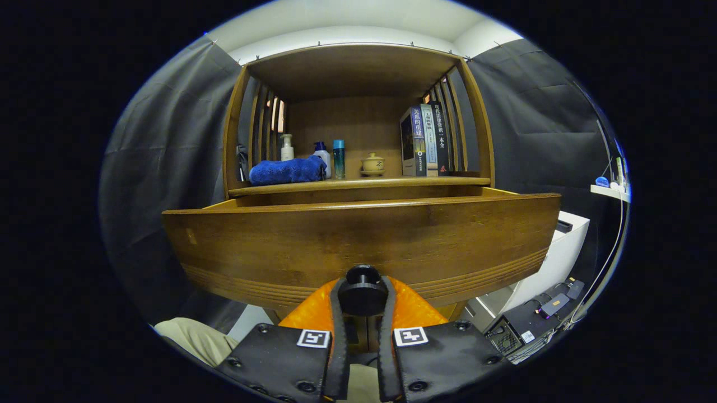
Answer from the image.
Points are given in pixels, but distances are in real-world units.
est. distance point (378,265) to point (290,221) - 8.5 cm.
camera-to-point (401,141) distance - 60.0 cm.
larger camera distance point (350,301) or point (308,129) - Point (308,129).
